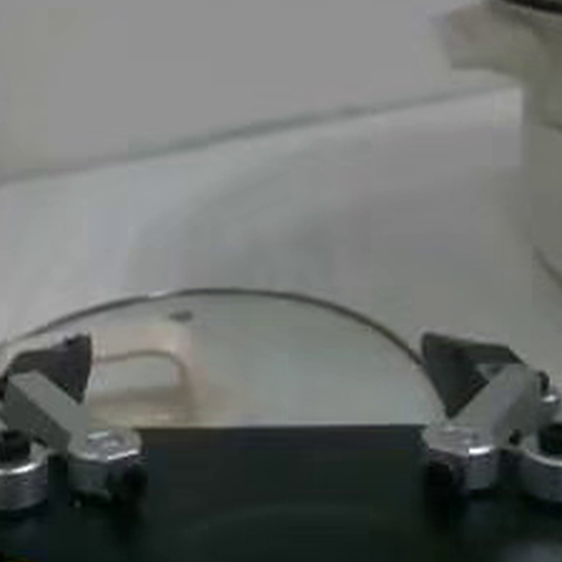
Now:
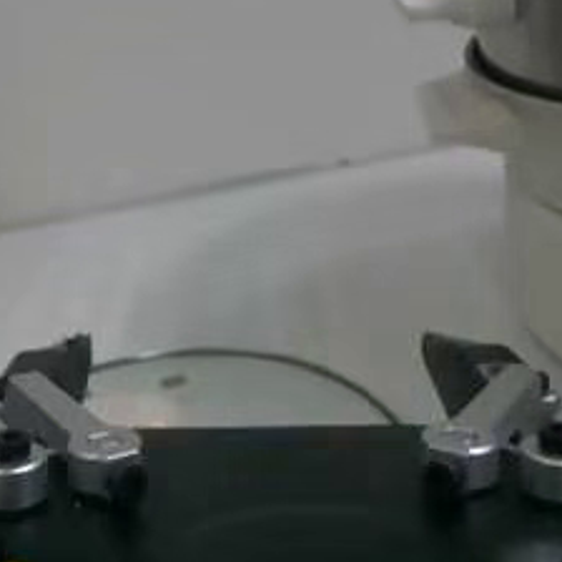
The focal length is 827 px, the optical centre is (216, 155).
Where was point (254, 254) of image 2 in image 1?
[260, 199]
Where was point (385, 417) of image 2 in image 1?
[397, 350]
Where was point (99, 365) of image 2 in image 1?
[102, 310]
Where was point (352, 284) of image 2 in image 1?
[361, 226]
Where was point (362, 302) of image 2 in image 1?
[371, 242]
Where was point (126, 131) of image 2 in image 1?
[129, 79]
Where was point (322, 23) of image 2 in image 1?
out of view
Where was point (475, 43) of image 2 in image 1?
out of view
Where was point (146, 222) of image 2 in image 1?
[150, 170]
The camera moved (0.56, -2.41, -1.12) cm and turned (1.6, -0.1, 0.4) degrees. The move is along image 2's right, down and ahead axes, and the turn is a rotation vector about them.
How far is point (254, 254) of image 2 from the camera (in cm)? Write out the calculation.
Match in image 1: (260, 199)
Lens distortion: small
With the camera's turn undone = (260, 199) rotated by (-1.6, 0.1, -0.4) degrees = (262, 222)
Disparity in y = 222 - 254 = -32 px
Pixels from centre = 222 - 155 = 67 px
Depth = (focal length · move down - pixels from centre · move ahead) / disparity = (827 · (-2.41) - 67 · (-1.12)) / (-32) = (-1993.07 - (-75.04)) / (-32) = -1918.03 / (-32) = 59.9 cm
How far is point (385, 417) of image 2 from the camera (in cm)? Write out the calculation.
Match in image 1: (397, 350)
Lens distortion: small
With the camera's turn undone = (397, 350) rotated by (-1.6, 0.1, -0.4) degrees = (401, 373)
Disparity in y = 373 - 417 = -44 px
Pixels from centre = 373 - 155 = 218 px
Depth = (focal length · move down - pixels from centre · move ahead) / disparity = (827 · (-2.41) - 218 · (-1.12)) / (-44) = (-1993.07 - (-244.16)) / (-44) = -1748.91 / (-44) = 39.7 cm
